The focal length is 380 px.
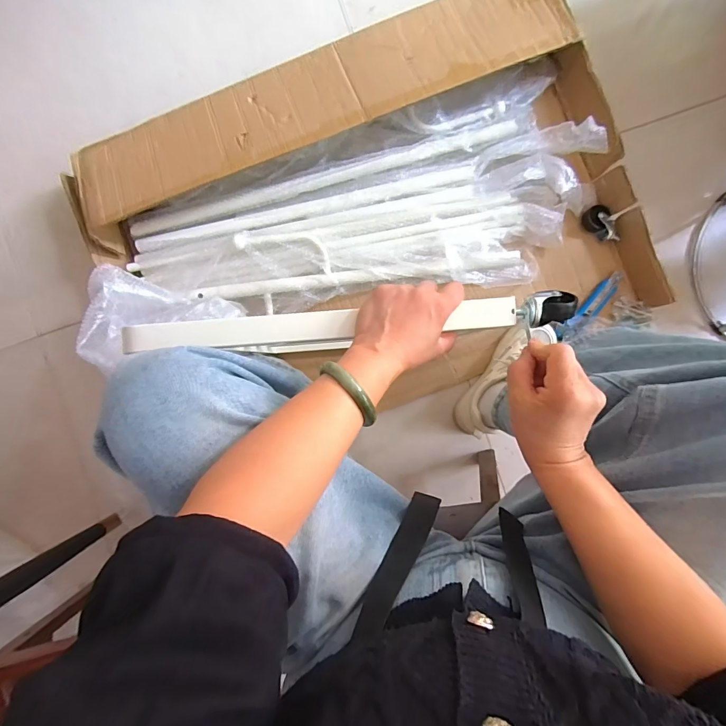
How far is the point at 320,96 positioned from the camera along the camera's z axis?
66.2cm

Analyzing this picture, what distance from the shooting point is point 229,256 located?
70.0 cm

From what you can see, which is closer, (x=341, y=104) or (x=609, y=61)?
(x=341, y=104)

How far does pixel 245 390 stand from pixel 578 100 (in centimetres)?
80.9

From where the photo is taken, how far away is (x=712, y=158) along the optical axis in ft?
2.389

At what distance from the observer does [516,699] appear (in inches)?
7.82

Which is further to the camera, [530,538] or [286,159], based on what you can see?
[286,159]

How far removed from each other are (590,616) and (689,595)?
0.090 m

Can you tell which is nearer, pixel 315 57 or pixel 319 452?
pixel 319 452

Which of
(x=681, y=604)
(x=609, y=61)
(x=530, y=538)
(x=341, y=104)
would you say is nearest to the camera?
(x=681, y=604)

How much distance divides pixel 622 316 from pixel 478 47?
539mm

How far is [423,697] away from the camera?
19.9 centimetres

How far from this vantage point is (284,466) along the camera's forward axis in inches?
10.53

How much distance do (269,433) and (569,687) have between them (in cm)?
23.4

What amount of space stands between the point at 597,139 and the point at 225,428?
73.5cm

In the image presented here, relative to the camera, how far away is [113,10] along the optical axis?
80.5cm

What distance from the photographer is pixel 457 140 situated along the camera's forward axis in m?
0.707

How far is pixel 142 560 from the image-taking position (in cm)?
20.5

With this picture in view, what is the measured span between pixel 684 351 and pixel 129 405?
538 millimetres

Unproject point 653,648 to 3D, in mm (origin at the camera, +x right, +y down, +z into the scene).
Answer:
(206, 202, 271)

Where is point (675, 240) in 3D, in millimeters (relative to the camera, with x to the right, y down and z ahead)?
(599, -236, 736)

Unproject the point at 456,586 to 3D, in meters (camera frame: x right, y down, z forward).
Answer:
(0.077, 0.183, 0.314)

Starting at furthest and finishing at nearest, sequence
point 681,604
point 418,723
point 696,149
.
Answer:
point 696,149, point 681,604, point 418,723
